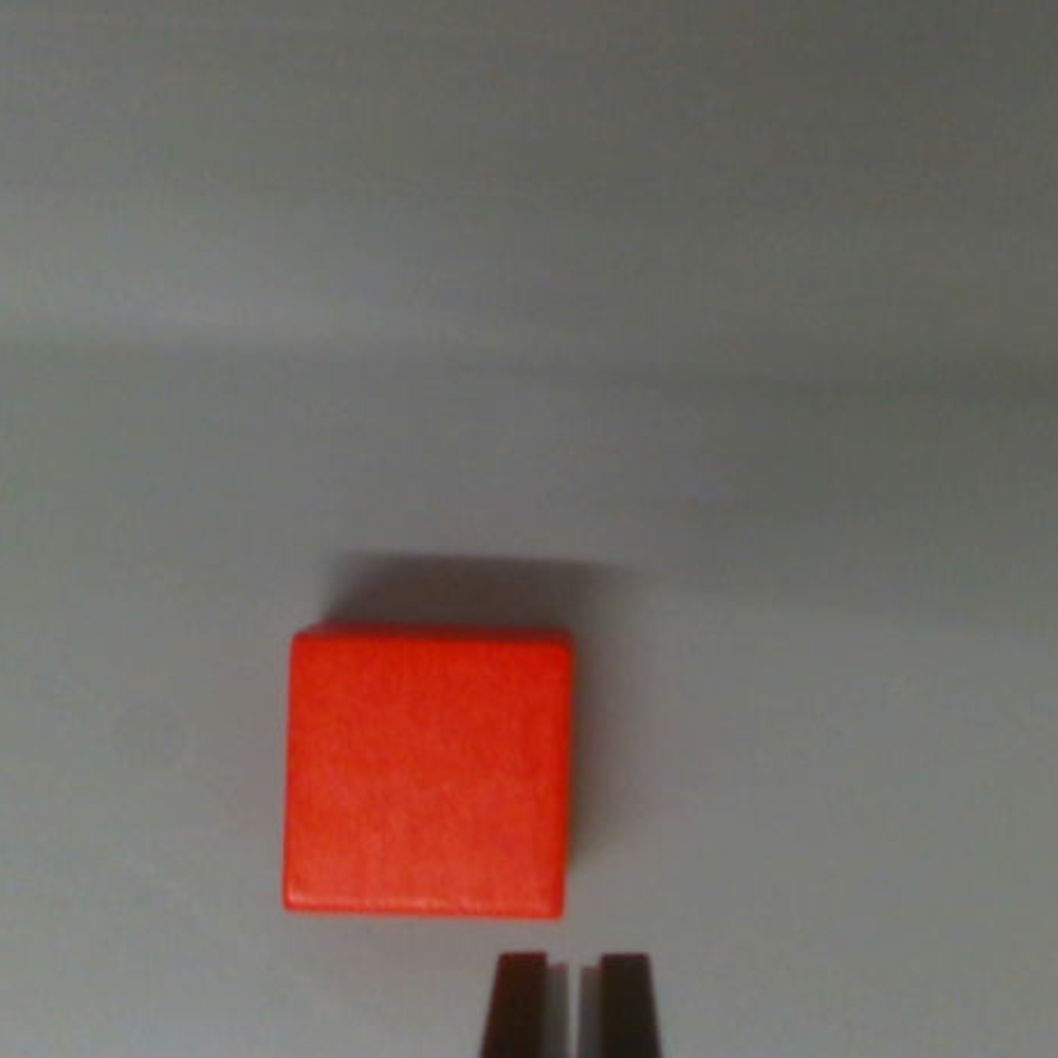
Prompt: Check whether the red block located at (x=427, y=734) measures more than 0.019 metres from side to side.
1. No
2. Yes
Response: 2. Yes

